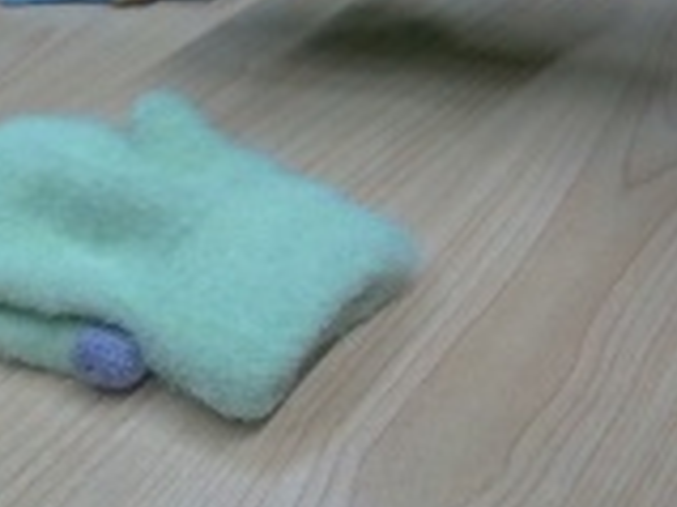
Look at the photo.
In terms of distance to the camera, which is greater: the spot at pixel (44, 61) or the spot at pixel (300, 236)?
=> spot at pixel (44, 61)
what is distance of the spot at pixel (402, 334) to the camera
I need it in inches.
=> 7.8
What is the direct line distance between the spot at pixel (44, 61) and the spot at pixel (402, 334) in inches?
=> 7.7
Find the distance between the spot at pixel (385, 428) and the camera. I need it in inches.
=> 7.0
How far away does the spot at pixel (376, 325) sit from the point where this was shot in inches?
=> 8.0
